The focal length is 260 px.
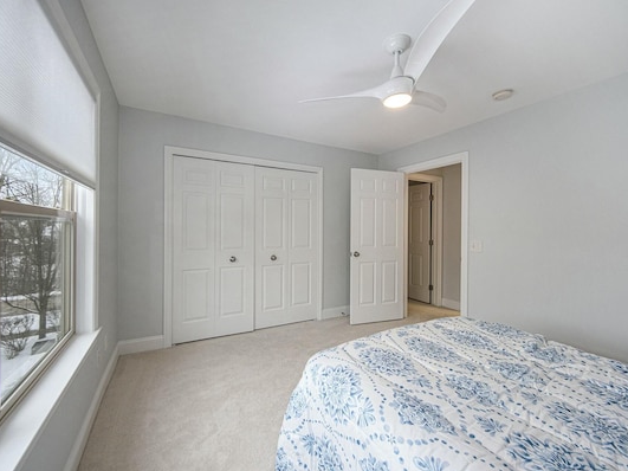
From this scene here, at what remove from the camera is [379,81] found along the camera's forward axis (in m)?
2.08

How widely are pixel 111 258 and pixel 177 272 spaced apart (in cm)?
65

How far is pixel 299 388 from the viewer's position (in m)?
1.31

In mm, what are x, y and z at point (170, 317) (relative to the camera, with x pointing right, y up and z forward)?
(-1491, -843, 2609)

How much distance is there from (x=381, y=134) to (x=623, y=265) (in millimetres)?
2374

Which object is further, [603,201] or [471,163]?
[471,163]

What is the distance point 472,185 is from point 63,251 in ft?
11.8

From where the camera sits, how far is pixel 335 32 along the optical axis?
156 centimetres

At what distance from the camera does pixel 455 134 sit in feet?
10.3

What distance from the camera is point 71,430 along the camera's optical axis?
1201 millimetres

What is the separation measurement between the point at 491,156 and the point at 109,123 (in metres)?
3.55

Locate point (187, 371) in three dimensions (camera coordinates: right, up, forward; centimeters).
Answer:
(-110, -116, 218)

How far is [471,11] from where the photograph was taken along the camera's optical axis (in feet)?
4.75

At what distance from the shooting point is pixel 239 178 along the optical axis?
9.76ft

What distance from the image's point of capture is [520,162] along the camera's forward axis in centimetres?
263

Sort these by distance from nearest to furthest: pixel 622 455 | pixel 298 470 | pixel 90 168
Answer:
pixel 622 455 → pixel 298 470 → pixel 90 168

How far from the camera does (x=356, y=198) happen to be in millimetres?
3489

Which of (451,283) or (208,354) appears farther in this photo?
(451,283)

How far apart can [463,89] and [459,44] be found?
65cm

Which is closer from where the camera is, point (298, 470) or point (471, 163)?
point (298, 470)

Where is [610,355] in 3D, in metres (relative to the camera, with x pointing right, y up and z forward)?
(2.20, -0.89, 2.13)

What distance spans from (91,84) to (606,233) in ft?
12.2

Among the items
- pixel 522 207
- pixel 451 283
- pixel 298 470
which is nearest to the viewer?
pixel 298 470
